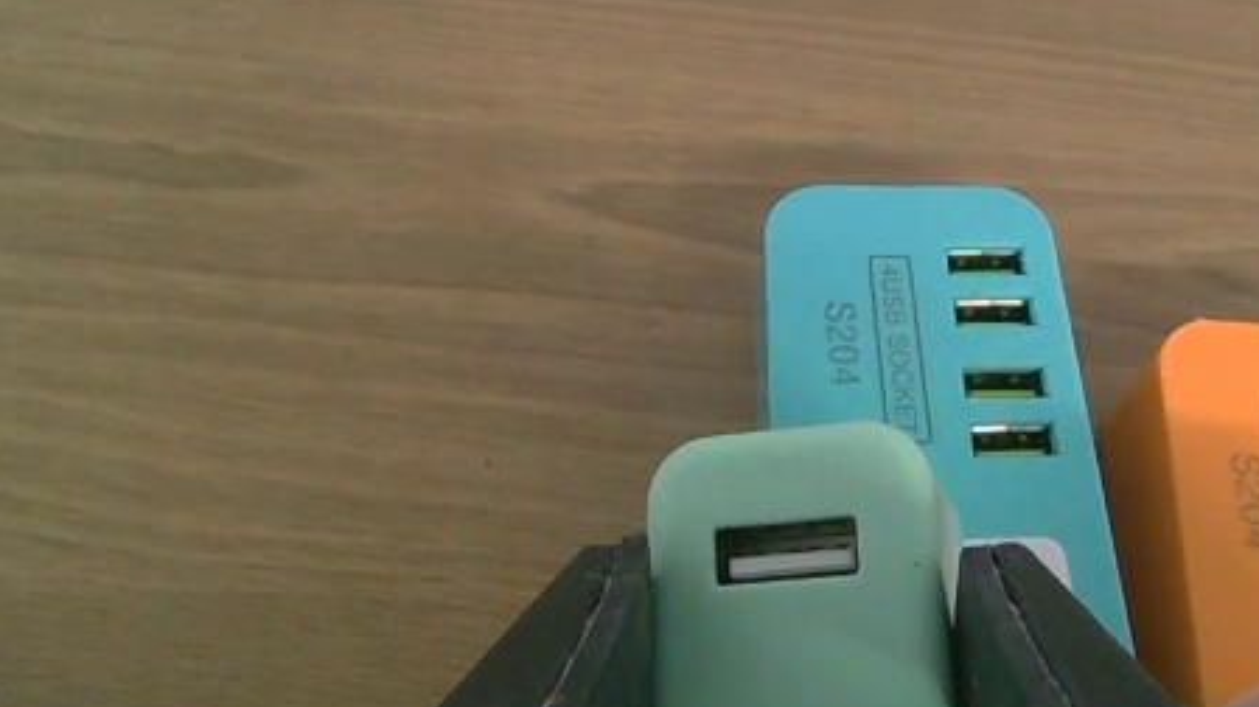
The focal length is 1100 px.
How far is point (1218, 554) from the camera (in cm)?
15.5
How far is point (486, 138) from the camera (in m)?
0.225
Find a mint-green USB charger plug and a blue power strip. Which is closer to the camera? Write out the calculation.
Mint-green USB charger plug: at (806, 545), depth: about 9.5 cm
Blue power strip: at (918, 310), depth: about 17.5 cm
Comparison: 9.5 < 17.5
Closer to the camera: mint-green USB charger plug
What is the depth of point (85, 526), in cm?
17.6
